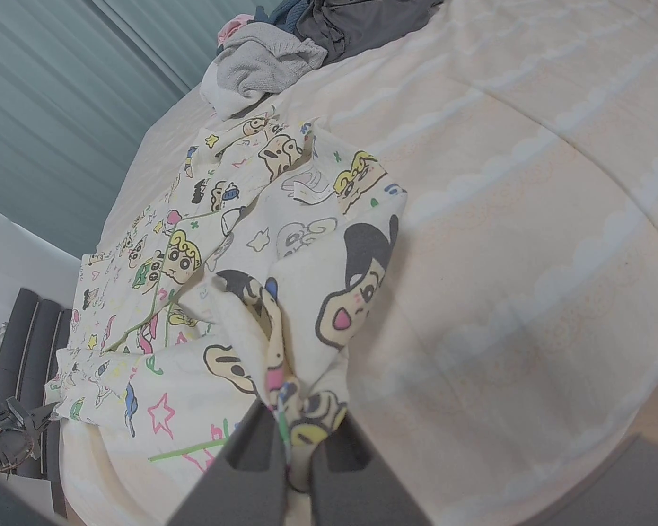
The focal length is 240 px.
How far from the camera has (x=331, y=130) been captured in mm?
229

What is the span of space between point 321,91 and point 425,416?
0.343 meters

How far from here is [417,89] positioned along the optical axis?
20.7cm

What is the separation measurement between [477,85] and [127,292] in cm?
45.7

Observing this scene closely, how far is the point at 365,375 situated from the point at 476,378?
2.09 inches

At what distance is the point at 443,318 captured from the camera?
119 mm

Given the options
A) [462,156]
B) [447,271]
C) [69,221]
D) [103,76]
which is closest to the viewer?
[447,271]

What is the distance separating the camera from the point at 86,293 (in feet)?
1.113

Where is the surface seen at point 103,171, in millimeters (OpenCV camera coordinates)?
(-1496, -610, 1149)

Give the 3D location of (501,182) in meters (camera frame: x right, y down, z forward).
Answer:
(0.109, -0.048, 0.135)

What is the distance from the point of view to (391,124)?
20.0cm

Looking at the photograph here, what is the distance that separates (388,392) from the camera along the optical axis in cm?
11.3

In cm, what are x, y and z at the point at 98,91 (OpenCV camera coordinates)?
(-127.3, -97.7, 80.5)

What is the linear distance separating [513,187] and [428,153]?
0.065 metres

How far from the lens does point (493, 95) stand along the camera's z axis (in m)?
0.165

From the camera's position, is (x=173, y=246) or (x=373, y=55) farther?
(x=373, y=55)

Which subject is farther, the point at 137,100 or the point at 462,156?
the point at 137,100

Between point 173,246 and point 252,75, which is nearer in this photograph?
point 173,246

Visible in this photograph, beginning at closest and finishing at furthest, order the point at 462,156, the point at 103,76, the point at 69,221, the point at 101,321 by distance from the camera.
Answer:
1. the point at 462,156
2. the point at 101,321
3. the point at 103,76
4. the point at 69,221

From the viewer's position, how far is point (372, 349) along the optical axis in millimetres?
125

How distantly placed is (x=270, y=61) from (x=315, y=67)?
7.8cm

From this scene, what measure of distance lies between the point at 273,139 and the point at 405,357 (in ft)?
0.694

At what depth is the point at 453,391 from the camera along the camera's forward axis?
0.338ft
